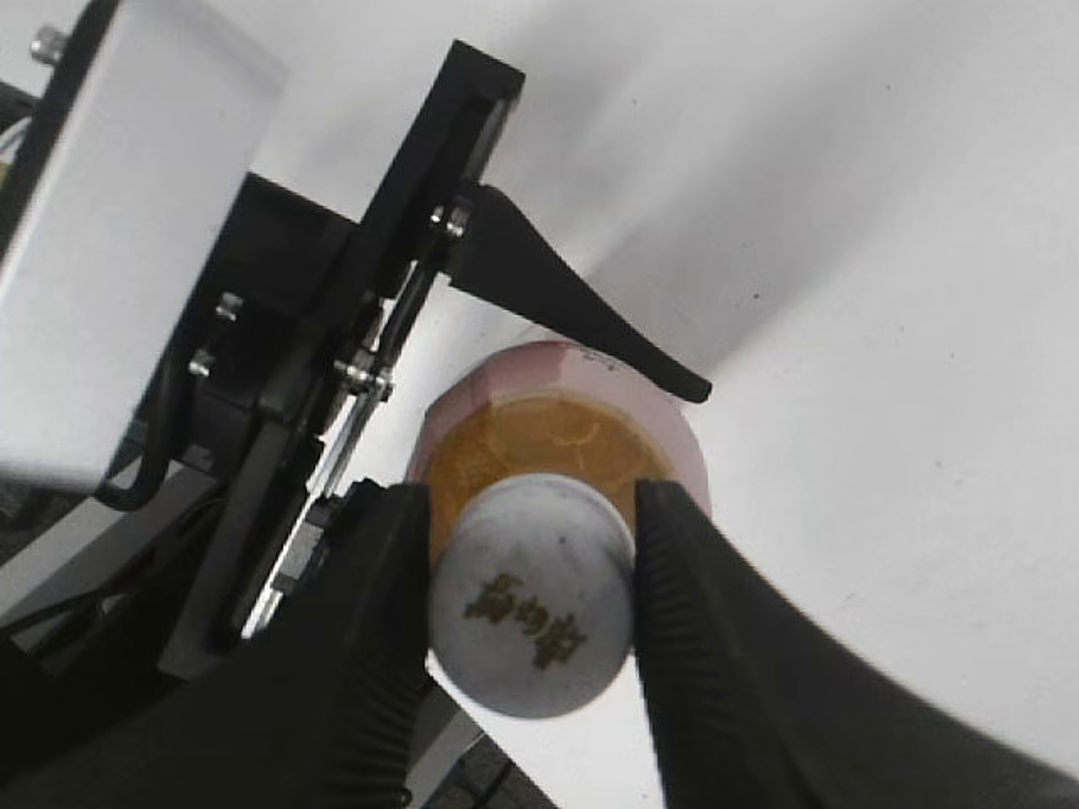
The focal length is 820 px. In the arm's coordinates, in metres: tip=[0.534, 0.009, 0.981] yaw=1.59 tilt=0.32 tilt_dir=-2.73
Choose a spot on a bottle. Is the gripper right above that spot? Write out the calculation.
Bottle: pixel (533, 450)
Where the gripper would land: (535, 547)
Offset right in the picture ~ -0.003 m
Offset up in the picture ~ 0.008 m
Picture right, in the arm's axes = (cos(yaw), sin(yaw)) = (cos(1.59), sin(1.59)) = (-0.019, 1.000)
Picture up, in the arm's axes = (-sin(yaw), cos(yaw)) = (-1.000, -0.019)
Move = offset right * picture right + offset up * picture up = -0.003 * (-0.019, 1.000) + 0.008 * (-1.000, -0.019) = (-0.008, -0.003) m
Goal = tip + move = (0.534, 0.009) + (-0.008, -0.003) = (0.526, 0.006) m
Length of the move = sqrt((-0.008)**2 + (-0.003)**2) = 0.009 m
Lined up (within 0.02 m)? 0.009 < 0.02, so yes
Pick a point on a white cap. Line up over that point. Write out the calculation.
White cap: pixel (533, 573)
Where the gripper would land: (535, 547)
Offset right in the picture ~ 0.001 m
Offset up in the picture ~ 0.001 m
Picture right, in the arm's axes = (cos(yaw), sin(yaw)) = (cos(1.59), sin(1.59)) = (-0.019, 1.000)
Picture up, in the arm's axes = (-sin(yaw), cos(yaw)) = (-1.000, -0.019)
Move = offset right * picture right + offset up * picture up = 0.001 * (-0.019, 1.000) + 0.001 * (-1.000, -0.019) = (-0.001, 0.001) m
Goal = tip + move = (0.534, 0.009) + (-0.001, 0.001) = (0.533, 0.010) m
Length of the move = sqrt((-0.001)**2 + 0.001**2) = 0.001 m
Lined up before the move (within 0.02 m)? 0.001 < 0.02, so yes
